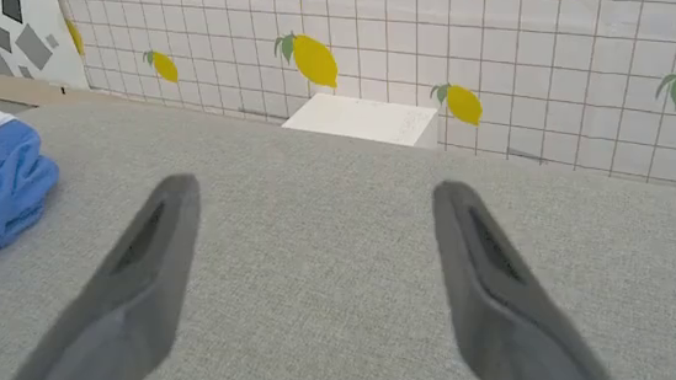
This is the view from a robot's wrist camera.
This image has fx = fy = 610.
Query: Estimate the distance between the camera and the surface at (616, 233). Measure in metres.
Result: 0.347
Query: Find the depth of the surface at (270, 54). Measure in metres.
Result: 1.025
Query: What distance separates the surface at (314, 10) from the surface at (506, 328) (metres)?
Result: 0.914
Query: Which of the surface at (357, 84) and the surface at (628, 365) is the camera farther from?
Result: surface at (357, 84)
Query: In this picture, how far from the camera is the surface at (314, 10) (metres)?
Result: 0.943
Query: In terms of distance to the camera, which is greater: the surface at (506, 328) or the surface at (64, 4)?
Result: surface at (64, 4)
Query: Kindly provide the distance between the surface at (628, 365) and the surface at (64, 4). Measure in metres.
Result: 1.198
